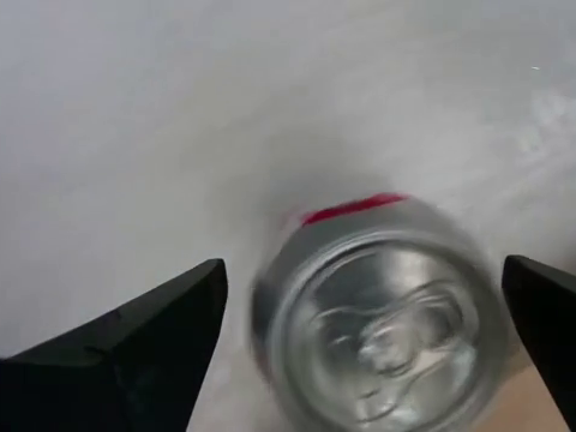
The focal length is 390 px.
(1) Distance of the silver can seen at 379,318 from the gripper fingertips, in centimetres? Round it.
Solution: 2cm
